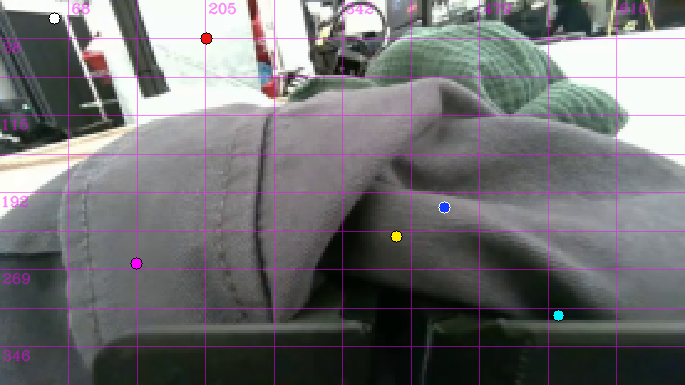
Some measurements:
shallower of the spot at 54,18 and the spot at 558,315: The spot at 558,315.
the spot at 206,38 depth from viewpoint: 2156 millimeters.
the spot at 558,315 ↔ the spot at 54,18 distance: 3274 millimeters.
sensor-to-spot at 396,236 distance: 68 millimeters.
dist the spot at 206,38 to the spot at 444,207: 2470 millimeters.
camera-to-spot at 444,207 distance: 68 millimeters.
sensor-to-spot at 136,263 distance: 73 millimeters.
